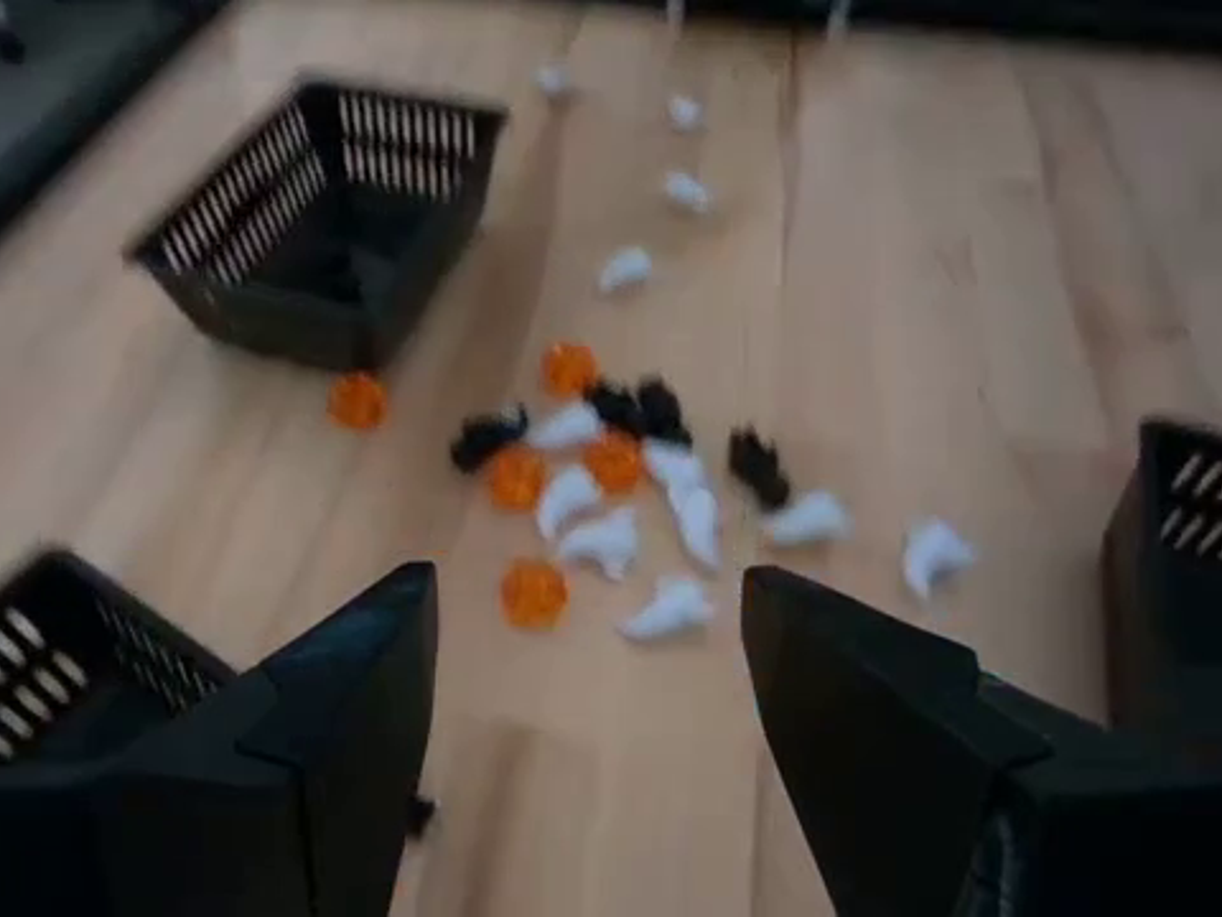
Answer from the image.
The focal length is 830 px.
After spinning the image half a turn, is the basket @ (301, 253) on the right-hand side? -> yes
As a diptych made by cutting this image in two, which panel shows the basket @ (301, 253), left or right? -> left
